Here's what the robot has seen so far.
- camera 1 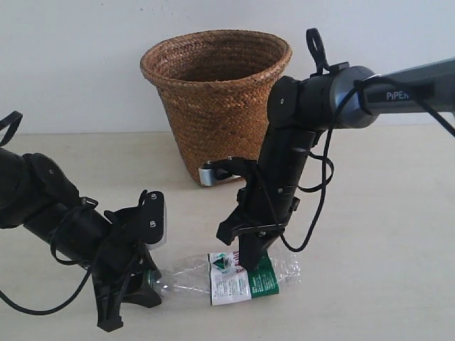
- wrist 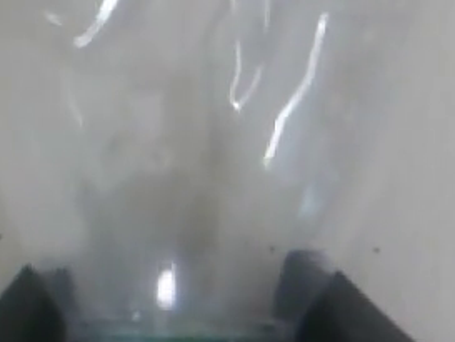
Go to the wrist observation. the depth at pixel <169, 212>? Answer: Its depth is about 13.3 cm.
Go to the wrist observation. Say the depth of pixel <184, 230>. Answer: Close to 13.2 cm.
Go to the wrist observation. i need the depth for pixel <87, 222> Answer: I'd say 13.4 cm.
